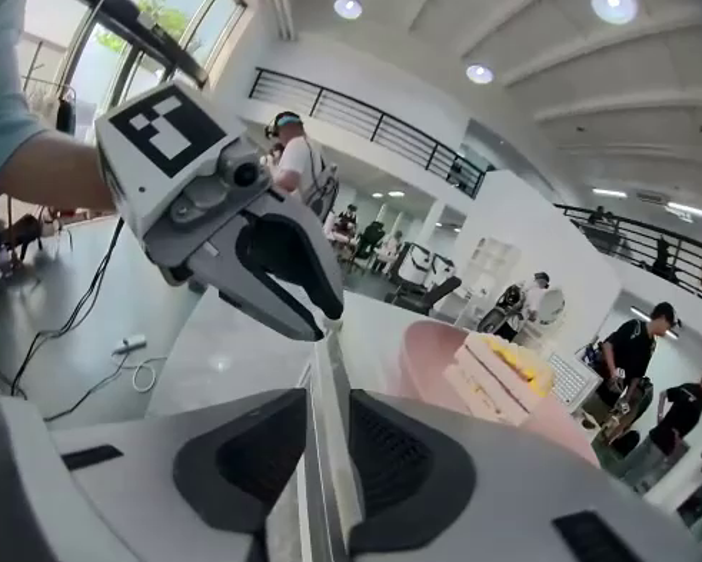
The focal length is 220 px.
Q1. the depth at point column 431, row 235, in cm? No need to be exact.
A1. 534

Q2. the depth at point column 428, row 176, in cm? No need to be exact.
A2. 481

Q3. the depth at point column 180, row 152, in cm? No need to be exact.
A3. 9

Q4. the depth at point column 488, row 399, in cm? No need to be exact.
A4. 15

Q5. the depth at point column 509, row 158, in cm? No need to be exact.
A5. 469

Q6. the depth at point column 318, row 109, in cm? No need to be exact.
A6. 400

